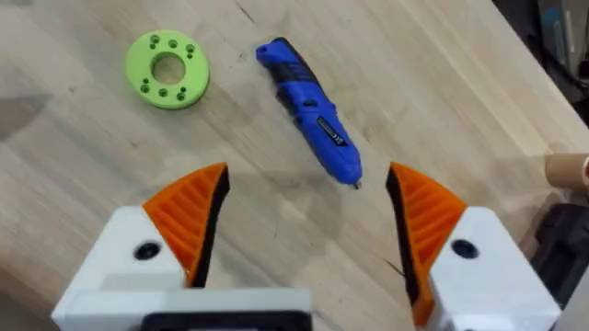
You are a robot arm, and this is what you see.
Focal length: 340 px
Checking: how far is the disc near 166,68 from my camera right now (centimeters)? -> 39.3 centimeters
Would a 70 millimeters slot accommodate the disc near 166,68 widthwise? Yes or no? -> No
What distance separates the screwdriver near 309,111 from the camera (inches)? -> 15.9 inches
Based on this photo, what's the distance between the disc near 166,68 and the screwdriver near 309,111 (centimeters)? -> 17.5 centimeters
